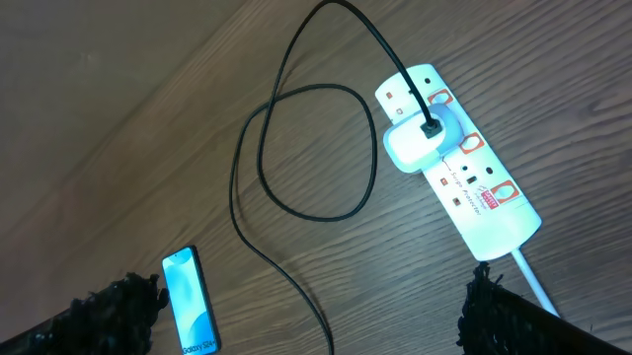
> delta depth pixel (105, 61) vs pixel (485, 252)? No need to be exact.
Approx. 19 cm
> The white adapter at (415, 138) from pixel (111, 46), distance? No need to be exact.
Approx. 46 cm
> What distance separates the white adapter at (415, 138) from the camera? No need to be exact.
Approx. 30 cm
